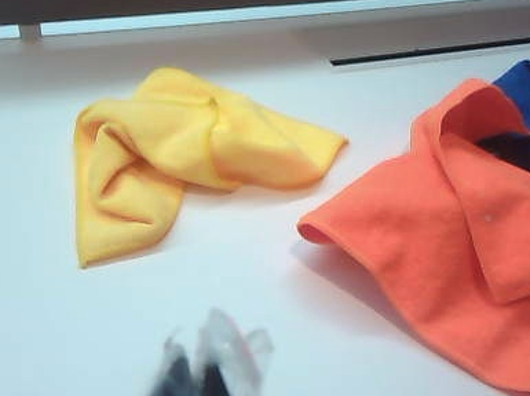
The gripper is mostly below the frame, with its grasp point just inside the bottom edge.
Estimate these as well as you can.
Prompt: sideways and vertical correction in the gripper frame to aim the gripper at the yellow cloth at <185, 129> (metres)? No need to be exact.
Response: 0.05 left, then 0.17 down

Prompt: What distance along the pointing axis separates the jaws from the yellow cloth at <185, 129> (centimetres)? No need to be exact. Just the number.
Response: 39

